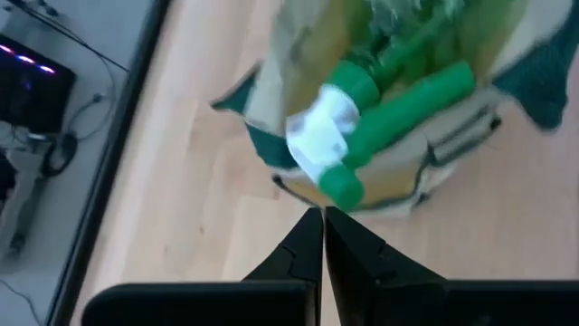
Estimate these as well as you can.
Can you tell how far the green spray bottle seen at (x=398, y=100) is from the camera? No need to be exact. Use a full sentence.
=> The estimated depth of the green spray bottle seen at (x=398, y=100) from the camera is 13 centimeters.
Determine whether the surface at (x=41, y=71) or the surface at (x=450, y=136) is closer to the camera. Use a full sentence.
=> Between the surface at (x=450, y=136) and the surface at (x=41, y=71), the nearer to the camera turns out to be the surface at (x=450, y=136).
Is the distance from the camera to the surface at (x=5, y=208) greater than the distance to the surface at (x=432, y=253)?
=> Yes
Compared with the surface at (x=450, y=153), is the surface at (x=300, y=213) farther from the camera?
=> Yes
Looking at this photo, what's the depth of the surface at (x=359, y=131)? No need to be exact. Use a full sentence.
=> In camera coordinates, the surface at (x=359, y=131) has a depth of 13 centimeters.
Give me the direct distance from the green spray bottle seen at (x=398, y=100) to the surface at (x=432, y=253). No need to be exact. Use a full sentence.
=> The distance separating the green spray bottle seen at (x=398, y=100) and the surface at (x=432, y=253) is roughly 16 centimeters.
